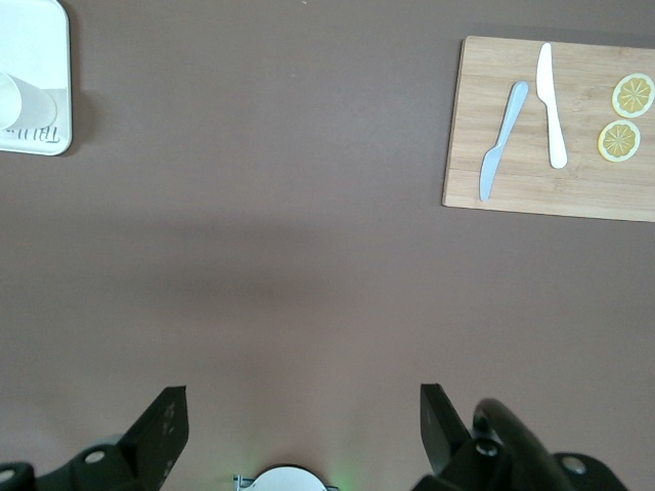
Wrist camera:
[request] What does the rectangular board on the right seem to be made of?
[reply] It seems to be made of light-coloured wood or bamboo.
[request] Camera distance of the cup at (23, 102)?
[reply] 51.0 cm
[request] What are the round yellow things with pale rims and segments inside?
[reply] They look like lemon slices.
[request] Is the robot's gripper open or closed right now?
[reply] It's open.
